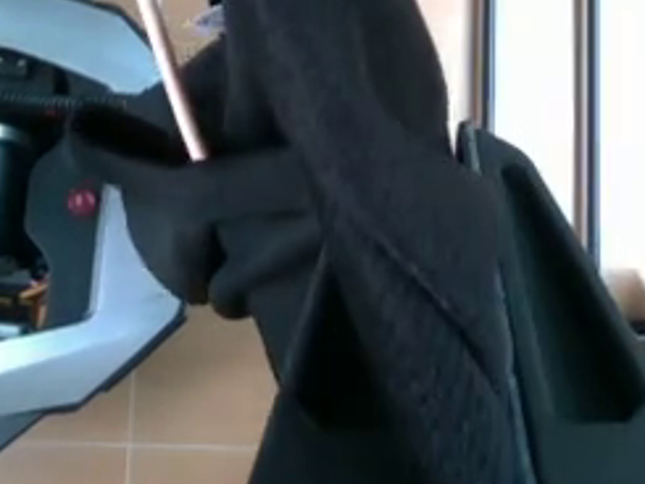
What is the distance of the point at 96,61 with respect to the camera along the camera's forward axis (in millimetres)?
970

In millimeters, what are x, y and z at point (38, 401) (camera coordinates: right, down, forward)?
(-315, 179, 977)

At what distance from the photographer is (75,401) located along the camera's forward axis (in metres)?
0.982

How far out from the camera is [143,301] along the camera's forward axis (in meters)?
0.981

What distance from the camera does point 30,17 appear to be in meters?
0.970

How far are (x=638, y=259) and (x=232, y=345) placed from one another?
0.622 meters

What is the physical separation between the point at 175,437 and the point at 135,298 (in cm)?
32.0

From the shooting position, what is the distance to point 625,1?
1279 mm

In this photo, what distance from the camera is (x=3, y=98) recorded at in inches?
39.05

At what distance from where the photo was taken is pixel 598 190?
1.262 m

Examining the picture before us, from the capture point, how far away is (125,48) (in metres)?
0.975

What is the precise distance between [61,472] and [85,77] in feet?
1.865

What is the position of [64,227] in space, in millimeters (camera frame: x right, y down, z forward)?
(-291, -16, 986)

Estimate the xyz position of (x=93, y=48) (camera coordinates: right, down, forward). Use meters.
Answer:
(-0.258, -0.220, 0.971)

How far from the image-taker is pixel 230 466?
1225 mm
